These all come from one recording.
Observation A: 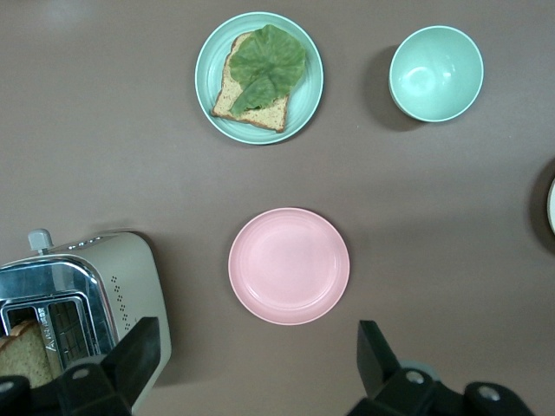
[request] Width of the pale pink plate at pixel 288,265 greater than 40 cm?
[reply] no
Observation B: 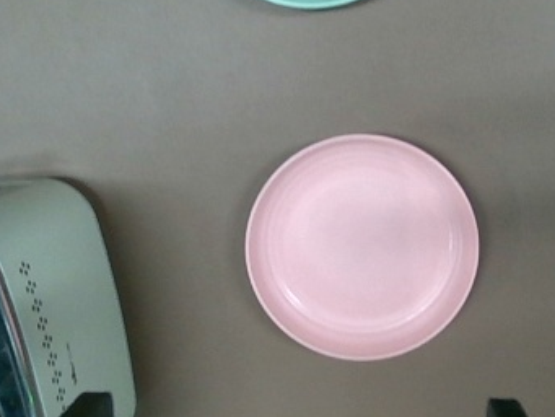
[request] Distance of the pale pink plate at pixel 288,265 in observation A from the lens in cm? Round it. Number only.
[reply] 57
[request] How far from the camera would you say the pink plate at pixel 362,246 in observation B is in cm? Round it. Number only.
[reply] 55
